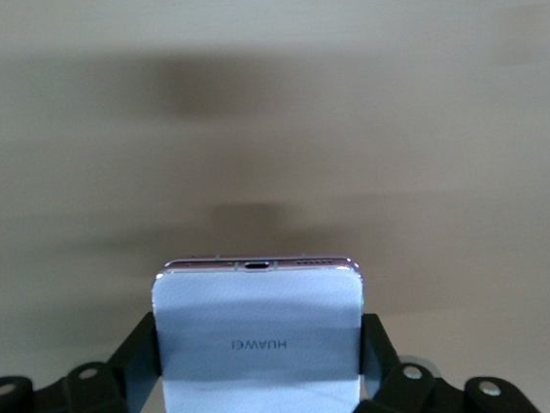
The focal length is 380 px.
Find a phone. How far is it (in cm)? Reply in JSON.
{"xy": [259, 332], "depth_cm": 13.1}
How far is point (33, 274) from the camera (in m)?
0.21
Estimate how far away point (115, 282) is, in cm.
21.8
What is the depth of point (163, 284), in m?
0.13
